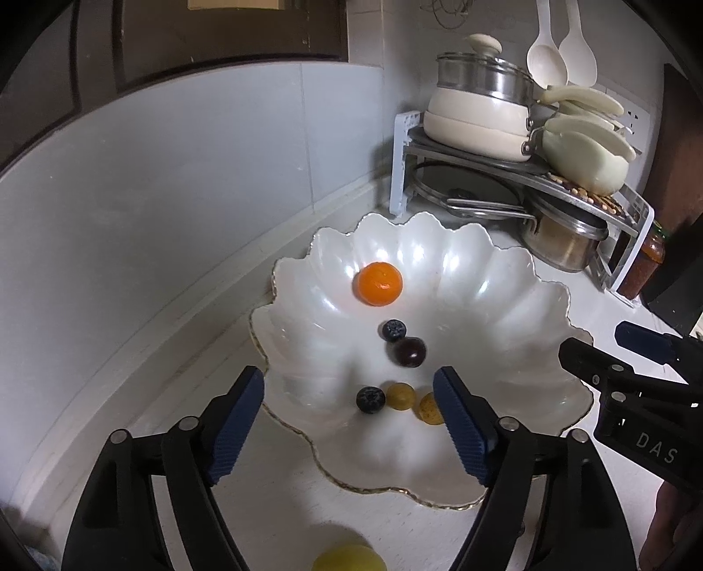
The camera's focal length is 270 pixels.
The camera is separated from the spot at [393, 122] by 39.9cm.
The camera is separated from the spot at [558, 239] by 30.0cm.
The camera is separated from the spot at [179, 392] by 21.3cm.
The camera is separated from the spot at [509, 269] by 25.5cm.
